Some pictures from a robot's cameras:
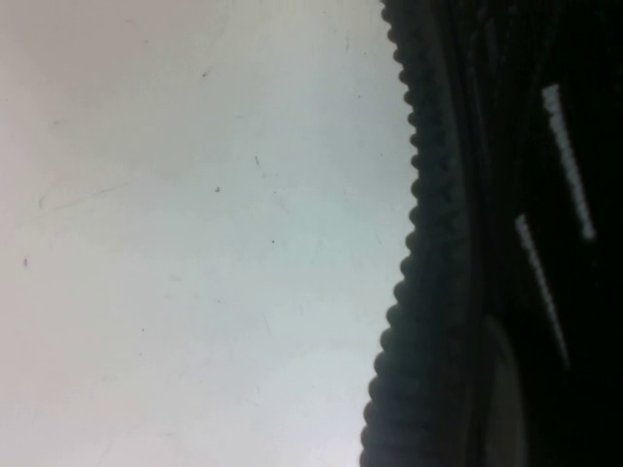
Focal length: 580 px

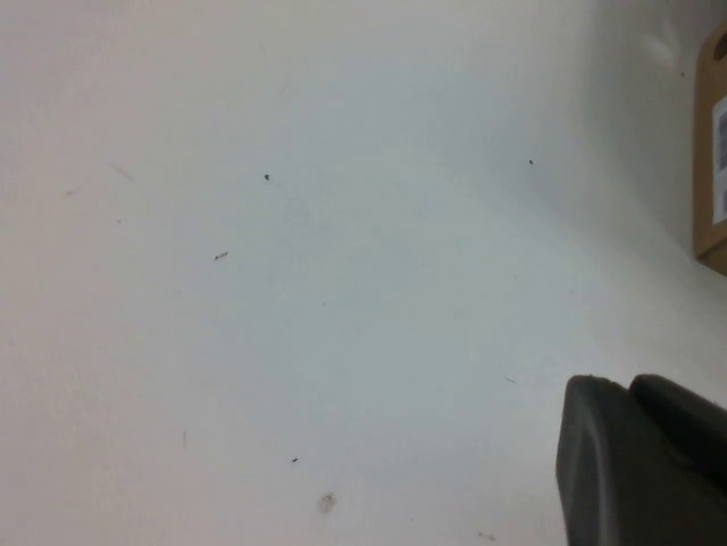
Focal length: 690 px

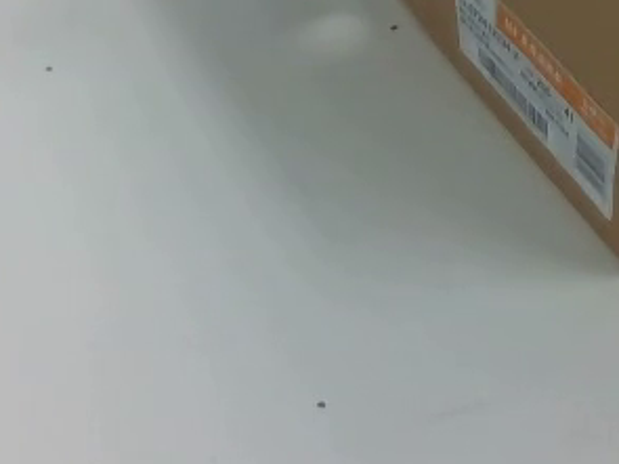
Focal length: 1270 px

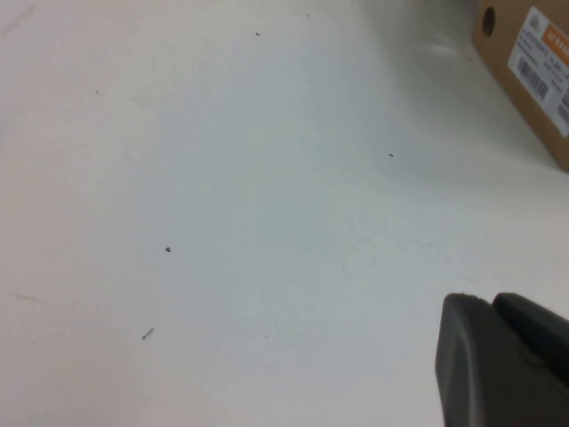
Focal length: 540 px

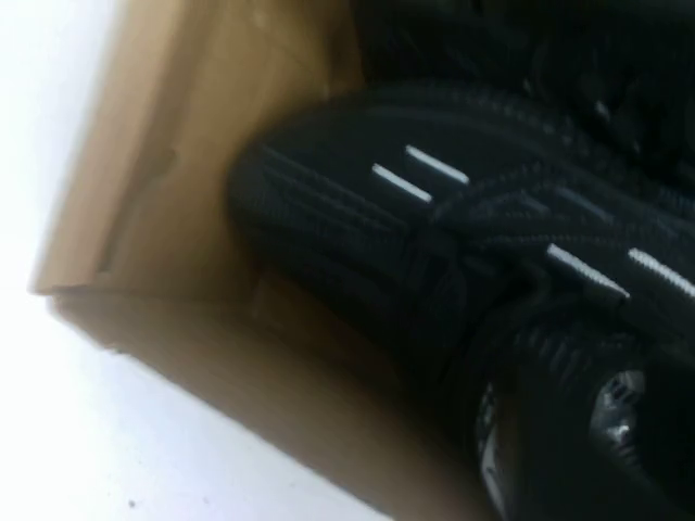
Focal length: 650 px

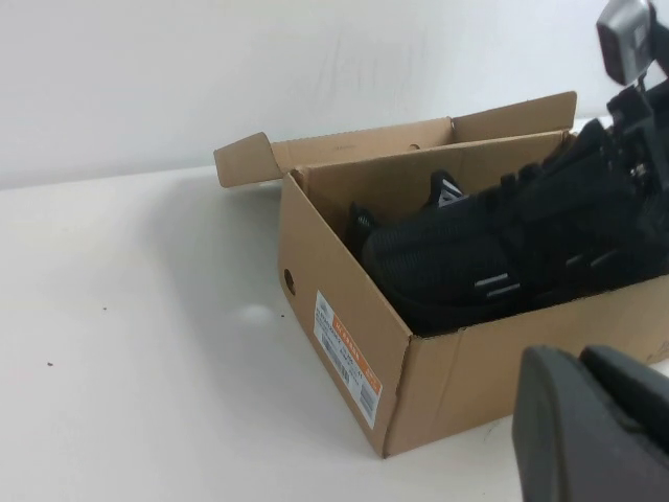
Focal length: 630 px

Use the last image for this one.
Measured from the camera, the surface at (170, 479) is 17.1 in away.
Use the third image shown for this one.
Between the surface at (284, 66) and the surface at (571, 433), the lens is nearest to the surface at (571, 433).
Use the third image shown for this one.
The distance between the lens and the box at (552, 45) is 16.9 in.
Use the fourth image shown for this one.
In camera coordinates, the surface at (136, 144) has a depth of 13.1 in.
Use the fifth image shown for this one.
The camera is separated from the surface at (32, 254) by 16.3 in.
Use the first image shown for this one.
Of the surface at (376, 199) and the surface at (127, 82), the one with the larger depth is the surface at (376, 199).
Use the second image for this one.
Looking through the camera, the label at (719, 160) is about 17.7 in away.
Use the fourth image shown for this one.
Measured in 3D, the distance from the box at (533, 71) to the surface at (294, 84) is 7.0 in.
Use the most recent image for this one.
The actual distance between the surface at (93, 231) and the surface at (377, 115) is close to 15.9 in.
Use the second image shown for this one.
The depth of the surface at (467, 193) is 15.2 in.
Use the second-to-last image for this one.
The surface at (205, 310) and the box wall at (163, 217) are 2.2 in apart.
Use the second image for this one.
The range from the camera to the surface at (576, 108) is 17.8 in.
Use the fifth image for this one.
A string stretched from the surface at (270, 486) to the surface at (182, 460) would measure 2.1 in.
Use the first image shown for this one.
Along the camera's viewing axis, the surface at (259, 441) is 12.2 in out.
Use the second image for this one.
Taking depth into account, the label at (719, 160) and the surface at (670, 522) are 17.4 in apart.
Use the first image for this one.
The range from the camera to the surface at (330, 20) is 12.0 in.
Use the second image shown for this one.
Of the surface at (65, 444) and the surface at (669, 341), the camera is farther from the surface at (669, 341).
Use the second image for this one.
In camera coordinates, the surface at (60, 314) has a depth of 10.9 in.
